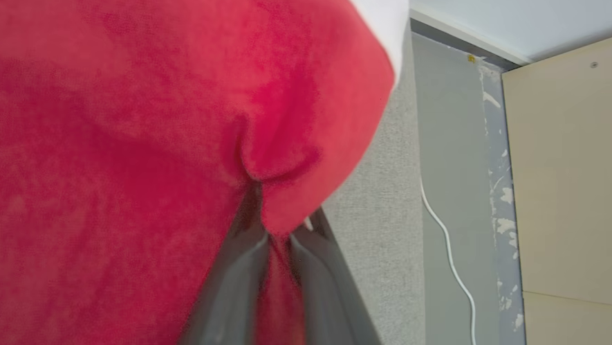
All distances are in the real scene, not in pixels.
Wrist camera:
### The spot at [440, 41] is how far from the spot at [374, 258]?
0.707 meters

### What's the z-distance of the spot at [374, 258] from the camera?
0.210 meters

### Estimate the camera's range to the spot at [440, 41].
0.768 meters

